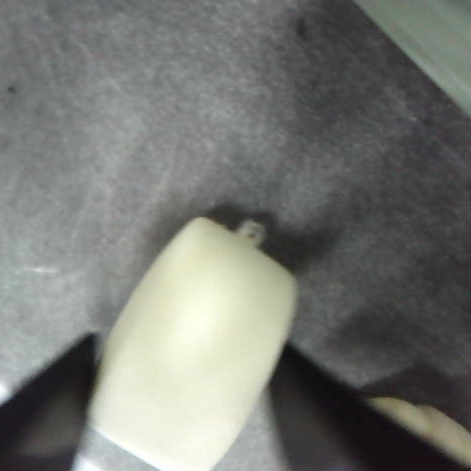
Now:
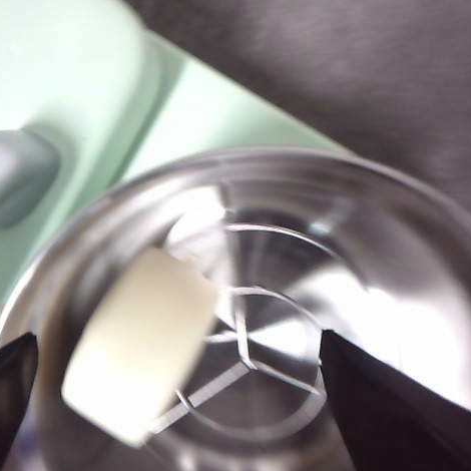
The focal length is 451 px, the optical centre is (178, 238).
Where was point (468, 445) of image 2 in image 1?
on the gripper
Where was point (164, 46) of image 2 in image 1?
out of view
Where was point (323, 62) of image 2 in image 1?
out of view
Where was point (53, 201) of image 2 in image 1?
out of view
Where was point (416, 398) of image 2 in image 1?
on the gripper
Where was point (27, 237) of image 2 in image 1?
out of view
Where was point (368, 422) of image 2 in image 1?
on the gripper
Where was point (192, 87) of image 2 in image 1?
out of view
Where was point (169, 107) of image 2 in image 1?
out of view
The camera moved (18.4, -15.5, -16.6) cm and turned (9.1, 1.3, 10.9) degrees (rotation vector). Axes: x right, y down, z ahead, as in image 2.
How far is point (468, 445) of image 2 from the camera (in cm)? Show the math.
Match in image 1: it moves with the camera, so can't triangulate
Depth ≈ 7.1 cm
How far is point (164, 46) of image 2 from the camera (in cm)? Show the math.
Match in image 1: out of view, so can't triangulate
Depth ≈ 19.5 cm
